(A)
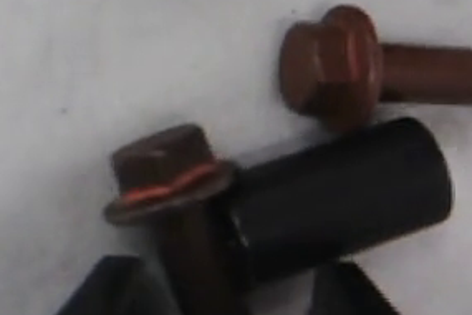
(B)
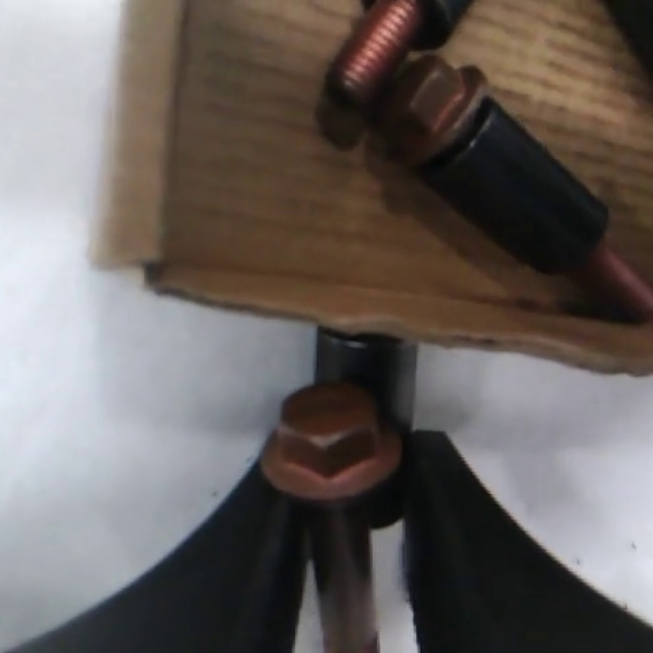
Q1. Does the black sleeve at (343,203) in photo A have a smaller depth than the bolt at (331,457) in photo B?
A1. no

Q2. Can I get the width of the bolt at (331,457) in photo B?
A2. about 0.018 m

